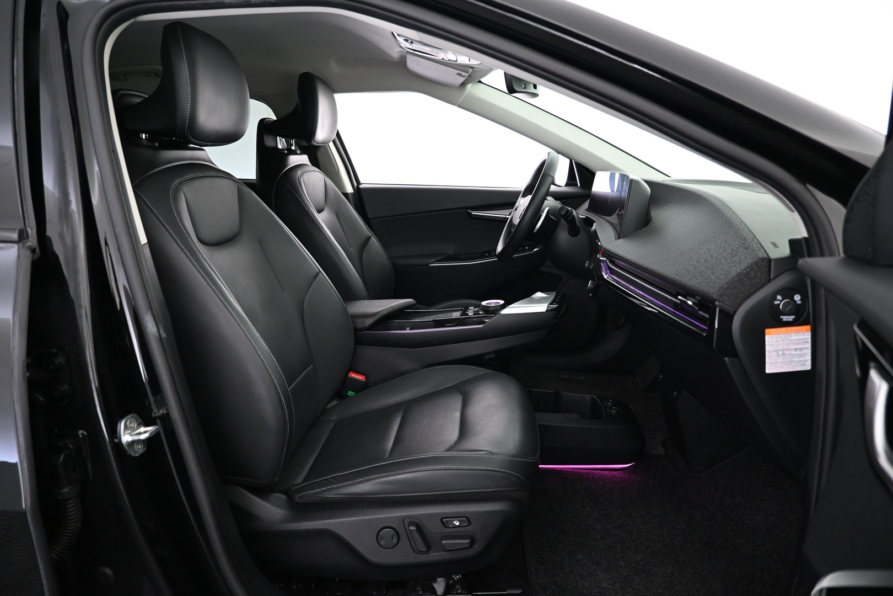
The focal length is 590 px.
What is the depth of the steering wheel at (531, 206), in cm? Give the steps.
Edges: (553, 151), (503, 262)
Actual size ≈ 37.7 cm
Size in the image = √((553 − 503)² + (262 − 151)²) = 122 px
Distance from the camera = focal length × actual size / size in the image = 590 × 37.7 / 122 = 182.3 cm
